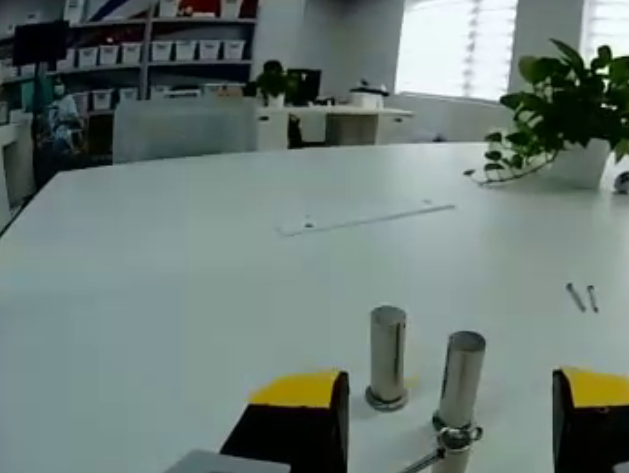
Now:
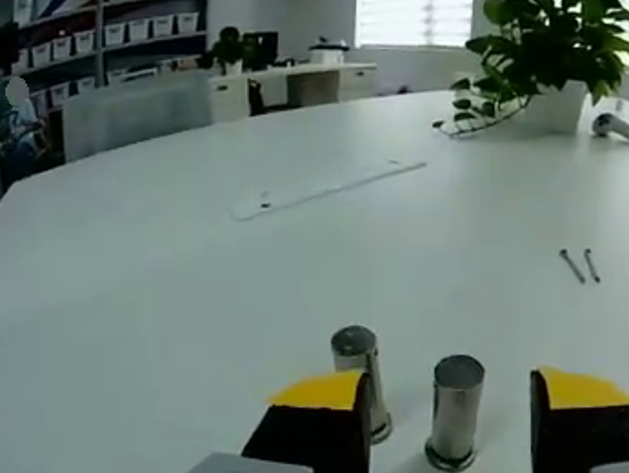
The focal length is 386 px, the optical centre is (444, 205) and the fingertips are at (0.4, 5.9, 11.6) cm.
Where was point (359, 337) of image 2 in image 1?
[388, 314]
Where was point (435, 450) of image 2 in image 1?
[441, 420]
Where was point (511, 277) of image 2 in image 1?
[522, 302]
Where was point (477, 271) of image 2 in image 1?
[492, 296]
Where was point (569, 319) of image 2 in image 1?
[568, 340]
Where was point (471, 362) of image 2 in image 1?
[475, 336]
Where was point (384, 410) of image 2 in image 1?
[402, 385]
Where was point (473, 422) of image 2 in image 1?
[473, 398]
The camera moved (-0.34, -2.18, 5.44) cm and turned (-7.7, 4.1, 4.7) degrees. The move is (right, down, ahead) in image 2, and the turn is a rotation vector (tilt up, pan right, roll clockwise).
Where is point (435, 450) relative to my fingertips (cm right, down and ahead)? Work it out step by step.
Same point in image 1: (441, 420)
Lens distortion: too large to triangulate
Depth ≈ 15.5 cm
Right of the camera ≈ -0.4 cm
Down from the camera ≈ 11.5 cm
From the fingertips = (right, down, depth) - fingertips = (-0.4, 11.5, 15.5) - (0.4, 5.9, 11.6) = (-0.8, 5.6, 3.9) cm
Would closing now pinch that exact spot? no
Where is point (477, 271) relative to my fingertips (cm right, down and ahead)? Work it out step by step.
Same point in image 1: (492, 296)
Lens distortion: small
Corrected for the turn = (492, 296) rotated by (7.7, -4.1, -4.7) degrees = (468, 239)
Shift in y = 239 - 271 = -32 px
Pixels from centre = 239 - 205 = 34 px
Depth = (focal length · move down - pixels from centre · move ahead) / shift = (386 · (-2.18) - 34 · 5.44) / (-32) = (-841.48 - 184.96) / (-32) = -1026.44 / (-32) = 32.1 cm
Right of the camera = (x - centre x) · depth / focal length = (477 - 444) · 32.1 / 386 = 2.7 cm
Down from the camera = (y - centre y) · depth / focal length = (271 - 205) · 32.1 / 386 = 5.5 cm
From the fingertips = (right, down, depth) - fingertips = (2.7, 5.5, 32.1) - (0.4, 5.9, 11.6) = (2.3, -0.4, 20.5) cm
Would closing now pinch that exact spot? no
